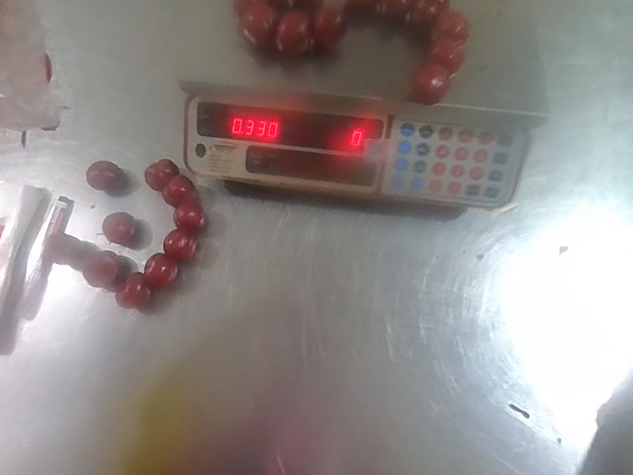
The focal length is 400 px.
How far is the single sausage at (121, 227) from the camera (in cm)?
44.9
